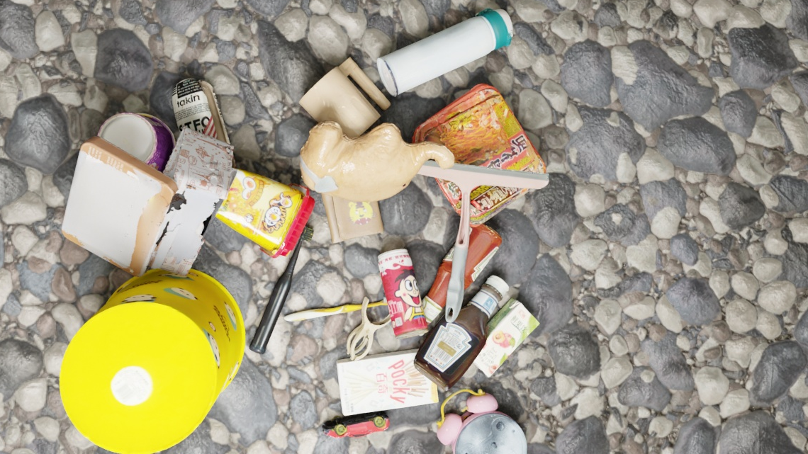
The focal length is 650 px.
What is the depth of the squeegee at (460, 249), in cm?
99.3
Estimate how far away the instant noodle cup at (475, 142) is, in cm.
104.4
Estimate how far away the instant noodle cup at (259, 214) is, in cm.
97.3
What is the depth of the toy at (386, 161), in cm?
97.1
